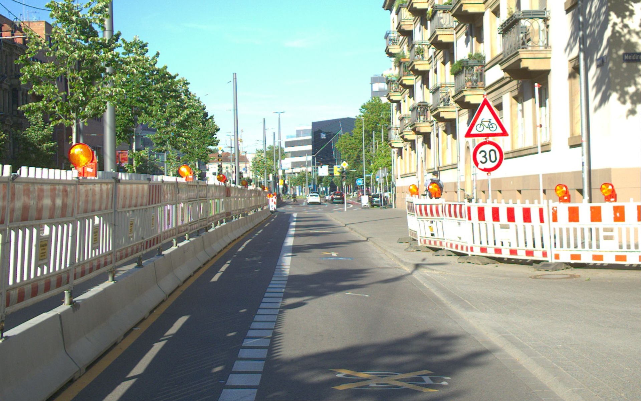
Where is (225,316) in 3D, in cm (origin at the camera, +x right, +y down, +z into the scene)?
(-110, 140, 1343)

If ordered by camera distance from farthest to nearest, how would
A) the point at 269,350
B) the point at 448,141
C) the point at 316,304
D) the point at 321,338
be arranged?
the point at 448,141 → the point at 316,304 → the point at 321,338 → the point at 269,350

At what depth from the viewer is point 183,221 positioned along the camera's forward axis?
17.9m

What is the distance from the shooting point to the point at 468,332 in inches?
482

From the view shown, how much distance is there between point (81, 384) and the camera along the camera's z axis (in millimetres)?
8702

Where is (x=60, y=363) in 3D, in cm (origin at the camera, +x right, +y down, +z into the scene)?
(-192, 124, 855)

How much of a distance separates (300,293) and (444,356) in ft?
20.3

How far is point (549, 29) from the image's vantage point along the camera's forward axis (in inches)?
1238

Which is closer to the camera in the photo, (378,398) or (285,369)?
(378,398)

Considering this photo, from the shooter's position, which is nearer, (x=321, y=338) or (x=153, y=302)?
(x=321, y=338)

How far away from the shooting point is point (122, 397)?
27.7 feet

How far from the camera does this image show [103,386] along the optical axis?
8810 millimetres

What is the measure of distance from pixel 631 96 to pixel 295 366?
1548 cm

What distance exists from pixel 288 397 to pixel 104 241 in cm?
293

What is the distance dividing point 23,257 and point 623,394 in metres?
4.33

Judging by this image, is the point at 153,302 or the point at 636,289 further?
the point at 636,289

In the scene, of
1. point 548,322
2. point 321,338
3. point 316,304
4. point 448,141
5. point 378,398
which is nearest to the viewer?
point 378,398

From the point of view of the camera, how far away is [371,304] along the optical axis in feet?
49.1

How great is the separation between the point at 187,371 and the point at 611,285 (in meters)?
8.56

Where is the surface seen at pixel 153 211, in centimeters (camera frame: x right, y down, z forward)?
(-197, 18, 1362)

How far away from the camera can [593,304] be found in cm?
1395

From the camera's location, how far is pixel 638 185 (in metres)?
23.4

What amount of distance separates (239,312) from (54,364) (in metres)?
5.68
